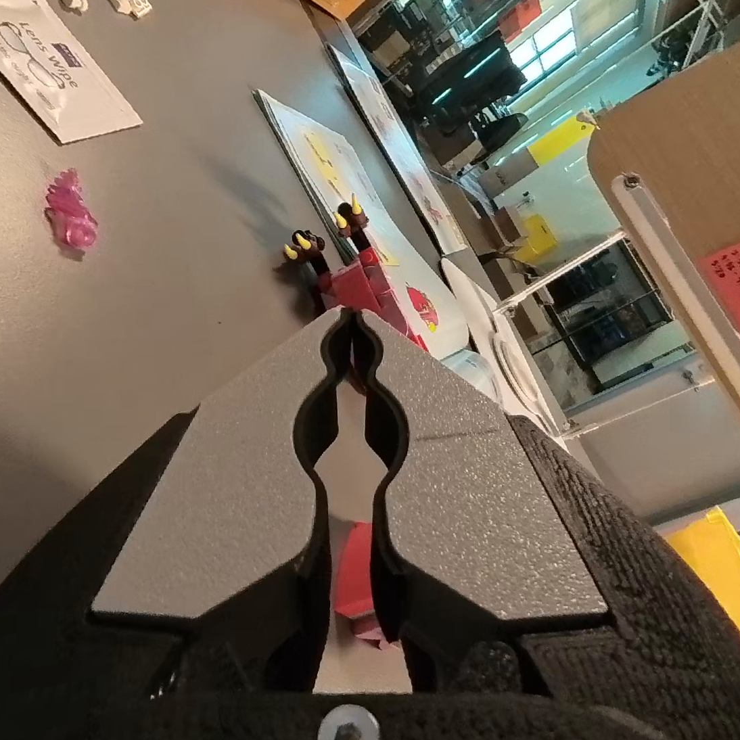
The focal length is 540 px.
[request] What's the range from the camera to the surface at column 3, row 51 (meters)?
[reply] 0.166 meters
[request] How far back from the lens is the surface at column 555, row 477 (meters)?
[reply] 0.085 meters
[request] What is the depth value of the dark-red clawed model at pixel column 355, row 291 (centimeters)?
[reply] 24.7 centimeters
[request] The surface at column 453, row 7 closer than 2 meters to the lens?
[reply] No
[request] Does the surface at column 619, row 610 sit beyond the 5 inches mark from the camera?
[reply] No
